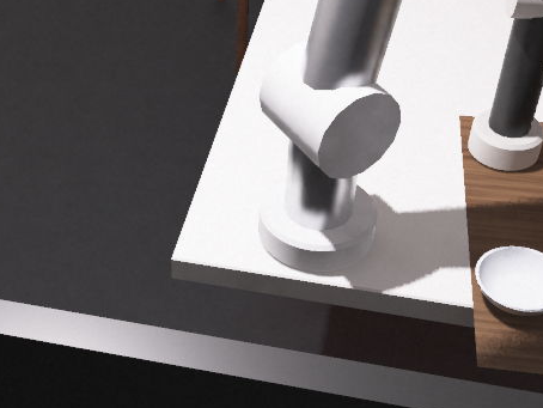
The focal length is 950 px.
distance from the bowl at 522,280 to pixel 372,219?
A) 0.068 metres B) 0.323 metres C) 0.149 metres
-> C)
Assess if pixel 368,381 is at a larger distance from the camera than the bowl at 522,280.
A) No B) Yes
-> A)
What's the z-distance of pixel 307,213 from the camera?
A) 0.889 metres B) 0.459 metres
-> A)
What distance is pixel 110,189 from the camera at?
A) 2.107 metres B) 4.336 metres C) 1.024 metres D) 8.923 metres
-> A)
Please tell me the depth of pixel 542,291 as seen from the camera.
A) 0.895 metres B) 0.459 metres
-> A)
How far away does pixel 372,219 sit from the point where this was shot?
A) 0.266 metres B) 0.494 metres C) 0.915 metres
-> C)
Guess how far pixel 17,8 is from the lens.
A) 4.055 metres B) 2.672 metres
-> B)
